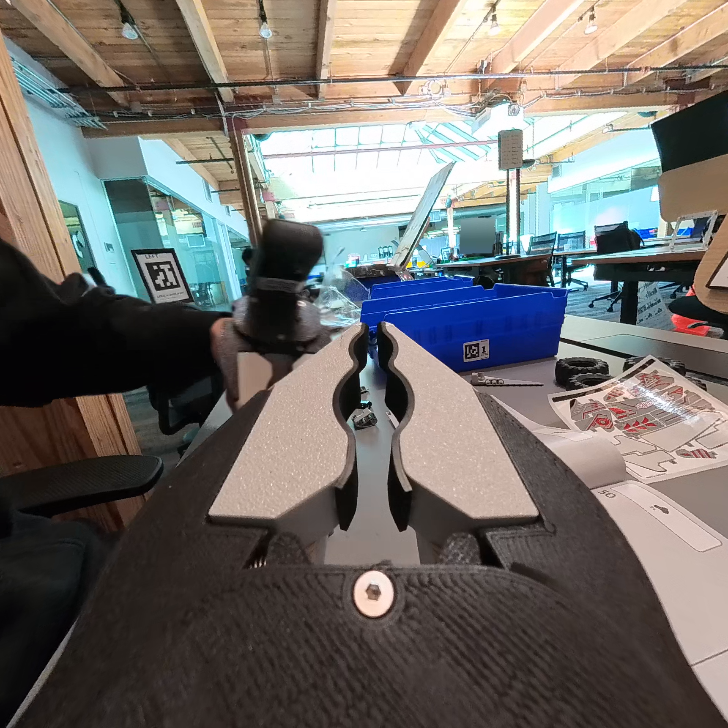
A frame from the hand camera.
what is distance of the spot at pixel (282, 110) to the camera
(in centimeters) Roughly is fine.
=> approx. 431cm
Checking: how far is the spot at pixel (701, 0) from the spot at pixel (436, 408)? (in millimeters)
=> approx. 6620mm
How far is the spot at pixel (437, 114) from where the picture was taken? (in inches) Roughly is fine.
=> approx. 187in
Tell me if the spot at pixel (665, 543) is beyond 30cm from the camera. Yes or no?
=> no
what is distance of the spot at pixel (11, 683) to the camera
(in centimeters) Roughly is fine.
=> approx. 19cm
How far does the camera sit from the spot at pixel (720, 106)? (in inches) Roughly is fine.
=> approx. 49in
